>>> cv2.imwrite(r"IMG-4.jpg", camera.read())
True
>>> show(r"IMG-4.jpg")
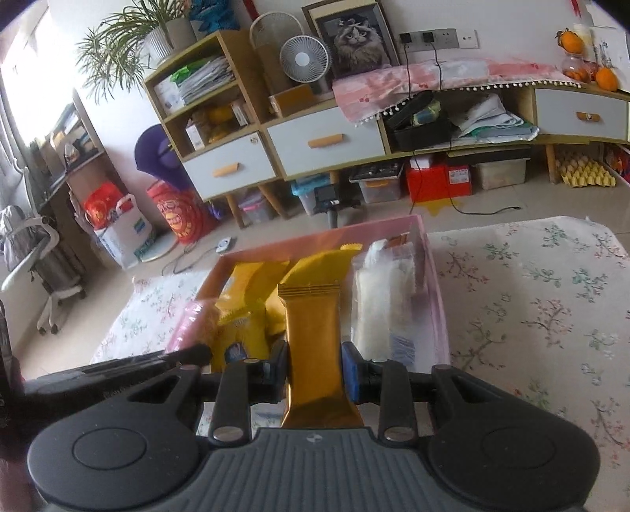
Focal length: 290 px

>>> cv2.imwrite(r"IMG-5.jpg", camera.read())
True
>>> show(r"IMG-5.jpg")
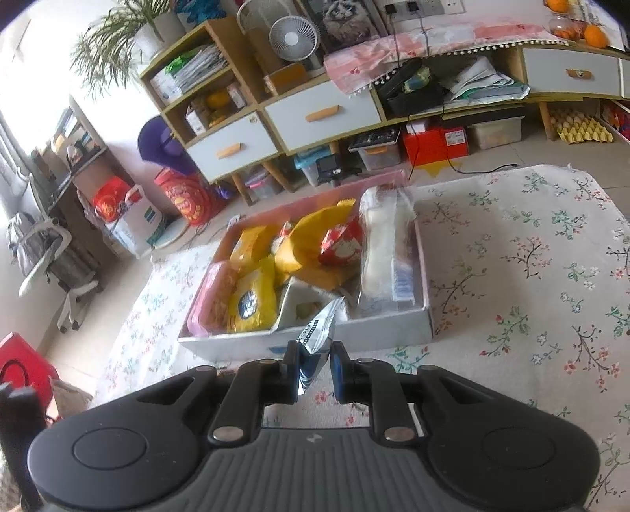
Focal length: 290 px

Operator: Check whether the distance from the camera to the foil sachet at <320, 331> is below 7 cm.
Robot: no
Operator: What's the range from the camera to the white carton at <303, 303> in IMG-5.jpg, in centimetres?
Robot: 23.9 cm
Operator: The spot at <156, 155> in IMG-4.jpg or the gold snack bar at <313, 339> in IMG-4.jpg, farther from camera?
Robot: the spot at <156, 155> in IMG-4.jpg
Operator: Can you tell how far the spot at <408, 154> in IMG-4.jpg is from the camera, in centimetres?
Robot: 86.1 cm
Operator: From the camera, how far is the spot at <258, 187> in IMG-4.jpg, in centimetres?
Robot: 108.7 cm
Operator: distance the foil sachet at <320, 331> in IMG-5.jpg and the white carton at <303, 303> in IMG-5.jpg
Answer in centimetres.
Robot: 10.3 cm
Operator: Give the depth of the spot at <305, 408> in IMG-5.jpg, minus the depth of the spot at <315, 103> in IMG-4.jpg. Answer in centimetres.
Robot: -62.8 cm
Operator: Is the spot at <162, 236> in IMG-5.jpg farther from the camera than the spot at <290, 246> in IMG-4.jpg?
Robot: yes
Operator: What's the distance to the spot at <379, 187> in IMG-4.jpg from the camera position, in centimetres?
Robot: 99.9 cm
